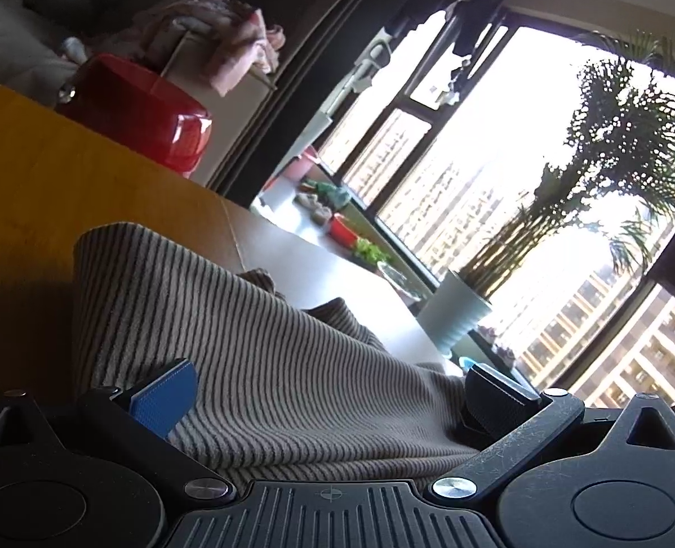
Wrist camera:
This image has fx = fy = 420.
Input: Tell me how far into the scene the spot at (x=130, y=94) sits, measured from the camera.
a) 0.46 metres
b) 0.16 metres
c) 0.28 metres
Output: a
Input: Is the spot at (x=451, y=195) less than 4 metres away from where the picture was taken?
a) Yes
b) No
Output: a
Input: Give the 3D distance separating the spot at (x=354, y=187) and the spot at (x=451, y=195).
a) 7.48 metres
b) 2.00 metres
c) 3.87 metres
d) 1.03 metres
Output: d
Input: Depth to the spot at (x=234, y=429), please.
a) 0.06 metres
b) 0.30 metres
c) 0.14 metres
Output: c
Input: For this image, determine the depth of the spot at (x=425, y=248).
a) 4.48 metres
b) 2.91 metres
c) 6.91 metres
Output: b
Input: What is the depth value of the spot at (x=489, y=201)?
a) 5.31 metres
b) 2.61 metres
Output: b
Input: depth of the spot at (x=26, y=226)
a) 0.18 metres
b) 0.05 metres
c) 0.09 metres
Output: a
